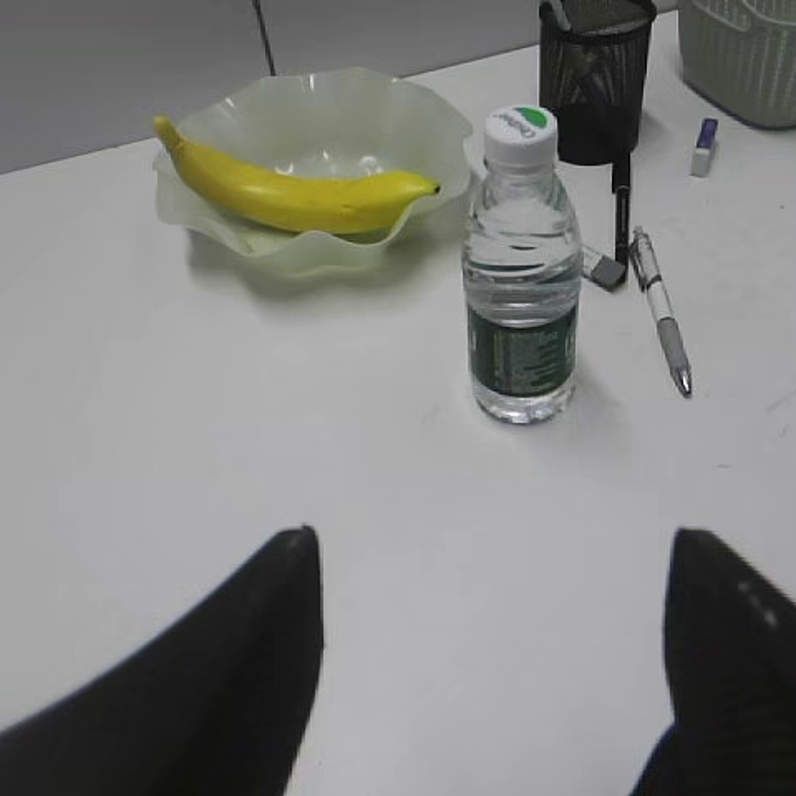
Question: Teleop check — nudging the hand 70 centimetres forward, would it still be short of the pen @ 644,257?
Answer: Nope.

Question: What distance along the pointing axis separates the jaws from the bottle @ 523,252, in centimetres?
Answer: 26.1 centimetres.

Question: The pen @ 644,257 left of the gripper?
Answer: Nope.

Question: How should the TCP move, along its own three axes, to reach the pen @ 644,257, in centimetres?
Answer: 10.6 centimetres right, then 5.1 centimetres down, then 41.8 centimetres forward.

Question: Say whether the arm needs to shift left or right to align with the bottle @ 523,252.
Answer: Right.

